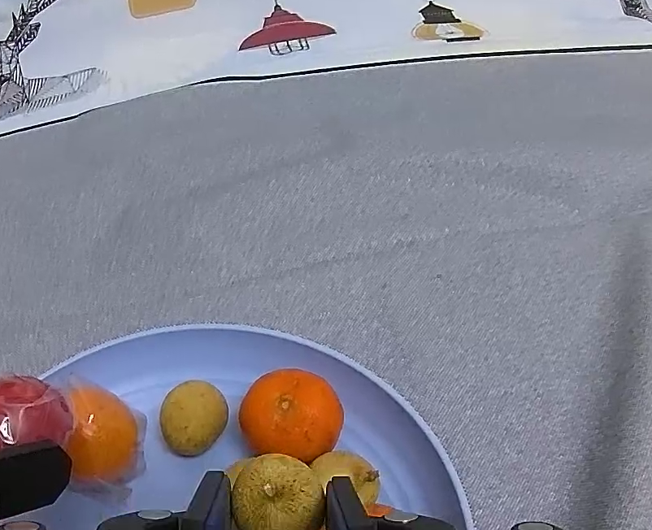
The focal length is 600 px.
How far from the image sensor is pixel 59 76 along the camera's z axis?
487 mm

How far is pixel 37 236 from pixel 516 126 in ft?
1.030

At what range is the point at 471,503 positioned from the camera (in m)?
0.215

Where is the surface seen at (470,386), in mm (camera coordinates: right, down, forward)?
(63, 51, 256)

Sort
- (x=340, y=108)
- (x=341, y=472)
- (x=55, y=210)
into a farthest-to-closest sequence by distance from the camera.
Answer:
(x=340, y=108)
(x=55, y=210)
(x=341, y=472)

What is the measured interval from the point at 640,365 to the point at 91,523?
0.814 ft

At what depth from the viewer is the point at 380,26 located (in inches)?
19.87

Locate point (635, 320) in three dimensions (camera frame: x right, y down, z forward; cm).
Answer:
(15.4, 2.3, 27.6)

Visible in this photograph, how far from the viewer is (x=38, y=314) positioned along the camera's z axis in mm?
295

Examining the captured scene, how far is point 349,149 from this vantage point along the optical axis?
0.377m

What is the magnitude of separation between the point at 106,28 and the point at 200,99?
0.156 m

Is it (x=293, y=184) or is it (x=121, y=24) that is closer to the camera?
(x=293, y=184)

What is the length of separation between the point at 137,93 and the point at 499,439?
1.207 ft

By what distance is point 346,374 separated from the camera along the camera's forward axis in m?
0.235

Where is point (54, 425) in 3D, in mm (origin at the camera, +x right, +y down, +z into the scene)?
(-77, 44, 157)

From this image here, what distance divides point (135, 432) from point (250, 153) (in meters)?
0.213

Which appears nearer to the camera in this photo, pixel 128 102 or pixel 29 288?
pixel 29 288

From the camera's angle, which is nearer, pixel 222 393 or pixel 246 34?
pixel 222 393

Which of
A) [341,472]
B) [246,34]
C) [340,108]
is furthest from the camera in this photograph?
[246,34]

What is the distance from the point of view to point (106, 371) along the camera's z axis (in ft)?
0.796

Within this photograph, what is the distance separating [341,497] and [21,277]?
0.263 m

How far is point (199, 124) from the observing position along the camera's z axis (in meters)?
0.408

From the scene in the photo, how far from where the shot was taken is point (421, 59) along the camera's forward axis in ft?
1.528
